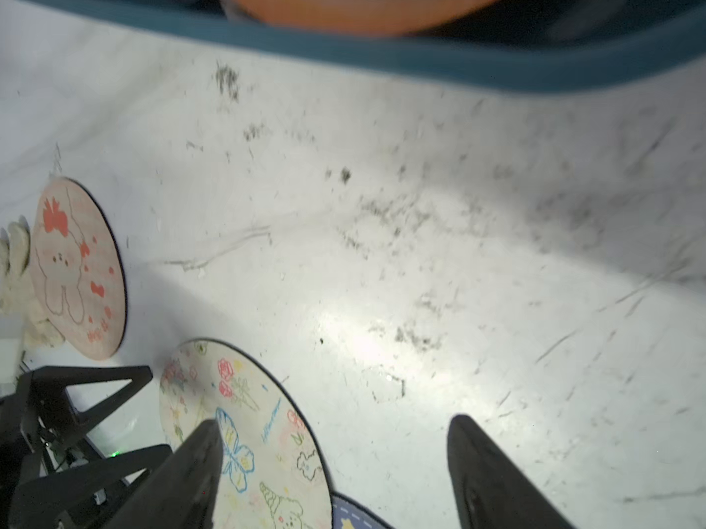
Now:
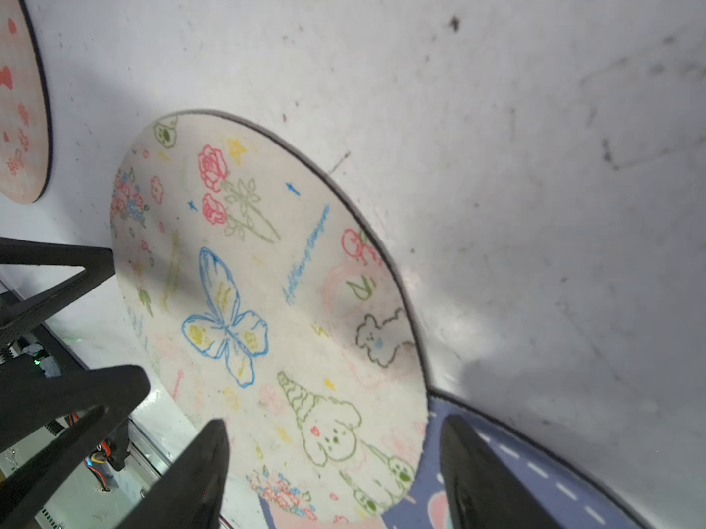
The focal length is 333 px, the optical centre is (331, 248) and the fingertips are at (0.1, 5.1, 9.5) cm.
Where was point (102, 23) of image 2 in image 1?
[169, 287]
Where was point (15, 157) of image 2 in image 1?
[94, 332]
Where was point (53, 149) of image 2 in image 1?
[125, 334]
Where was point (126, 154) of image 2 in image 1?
[174, 350]
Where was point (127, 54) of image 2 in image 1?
[182, 304]
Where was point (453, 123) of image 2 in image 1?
[326, 374]
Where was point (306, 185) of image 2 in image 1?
[270, 387]
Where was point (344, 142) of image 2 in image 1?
[286, 371]
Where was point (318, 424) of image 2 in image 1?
[282, 514]
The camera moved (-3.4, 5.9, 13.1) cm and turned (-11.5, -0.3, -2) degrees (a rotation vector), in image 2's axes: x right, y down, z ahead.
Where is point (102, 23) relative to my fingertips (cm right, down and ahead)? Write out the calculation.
Same point in image 1: (169, 287)
Lens distortion: small, but non-square pixels can throw off triangulation
Depth ~ 13.8 cm
Right of the camera ~ -9.5 cm
Down from the camera ~ -8.7 cm
From the fingertips = (right, down, depth) - fingertips = (-9.5, -8.7, 13.8) - (0.1, 5.1, 9.5) = (-9.6, -13.8, 4.3) cm
Would closing now pinch that exact spot? no
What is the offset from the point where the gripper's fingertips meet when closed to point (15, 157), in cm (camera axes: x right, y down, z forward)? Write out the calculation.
Same point in image 1: (94, 332)
Lens distortion: small, but non-square pixels can throw off triangulation
Depth ~ 21.8 cm
Right of the camera ~ -20.8 cm
Down from the camera ~ -5.5 cm
From the fingertips = (right, down, depth) - fingertips = (-20.8, -5.5, 21.8) - (0.1, 5.1, 9.5) = (-20.9, -10.6, 12.3) cm
Would closing now pinch that exact spot? no
